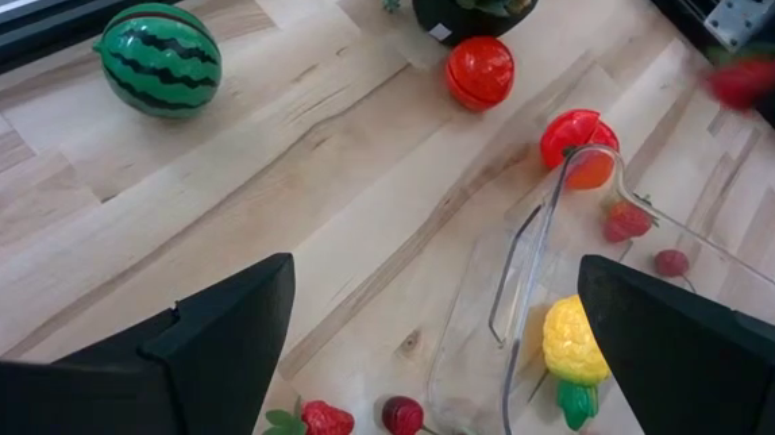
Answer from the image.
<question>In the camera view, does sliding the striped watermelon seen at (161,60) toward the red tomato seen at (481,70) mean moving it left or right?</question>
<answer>right</answer>
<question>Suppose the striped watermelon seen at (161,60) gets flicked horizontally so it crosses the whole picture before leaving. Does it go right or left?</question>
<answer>right</answer>
